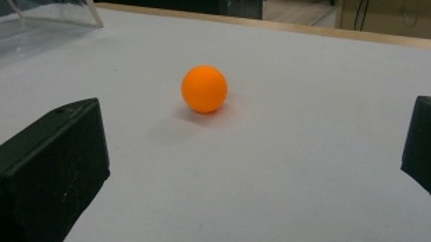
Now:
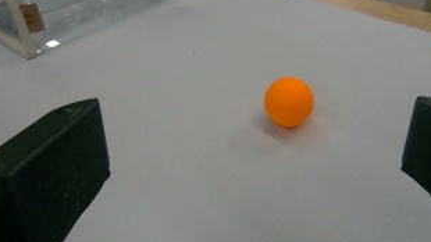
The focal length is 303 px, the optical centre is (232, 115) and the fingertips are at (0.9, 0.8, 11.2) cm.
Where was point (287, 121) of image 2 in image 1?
[205, 105]
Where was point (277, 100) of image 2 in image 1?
[192, 86]
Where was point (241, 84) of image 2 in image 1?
[161, 88]
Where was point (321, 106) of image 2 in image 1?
[238, 94]
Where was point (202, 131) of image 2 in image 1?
[123, 127]
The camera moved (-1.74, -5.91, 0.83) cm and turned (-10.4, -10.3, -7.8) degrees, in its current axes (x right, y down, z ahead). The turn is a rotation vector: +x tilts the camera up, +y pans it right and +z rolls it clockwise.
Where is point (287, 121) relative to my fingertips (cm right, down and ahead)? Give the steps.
In image 1: (205, 105)
Lens distortion: small
Corrected for the turn = (205, 105) rotated by (10.4, 10.3, 7.8) degrees = (265, 49)
Disparity in y = 49 - 121 = -72 px
Pixels from centre = 49 - 115 = -66 px
Depth = (focal length · move down - pixels from centre · move ahead) / disparity = (303 · (-5.91) - (-66) · 0.83) / (-72) = (-1790.73 - (-54.78)) / (-72) = -1735.95 / (-72) = 24.1 cm
Right of the camera = (x - centre x) · depth / focal length = (287 - 232) · 24.1 / 303 = 4.4 cm
Down from the camera = (y - centre y) · depth / focal length = (121 - 115) · 24.1 / 303 = 0.5 cm
Offset = (right, down, depth) - fingertips = (4.4, 0.5, 24.1) - (0.9, 0.8, 11.2) = (3.5, -0.3, 12.9) cm
Between the fingers? no
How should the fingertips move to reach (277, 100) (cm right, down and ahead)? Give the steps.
In image 1: (192, 86)
Lens distortion: small
Corrected for the turn = (192, 86) rotated by (10.4, 10.3, 7.8) degrees = (255, 28)
Disparity in y = 28 - 100 = -72 px
Pixels from centre = 28 - 115 = -87 px
Depth = (focal length · move down - pixels from centre · move ahead) / disparity = (303 · (-5.91) - (-87) · 0.83) / (-72) = (-1790.73 - (-72.21)) / (-72) = -1718.52 / (-72) = 23.9 cm
Right of the camera = (x - centre x) · depth / focal length = (277 - 232) · 23.9 / 303 = 3.5 cm
Down from the camera = (y - centre y) · depth / focal length = (100 - 115) · 23.9 / 303 = -1.2 cm
Offset = (right, down, depth) - fingertips = (3.5, -1.2, 23.9) - (0.9, 0.8, 11.2) = (2.6, -2.0, 12.7) cm
Between the fingers? no
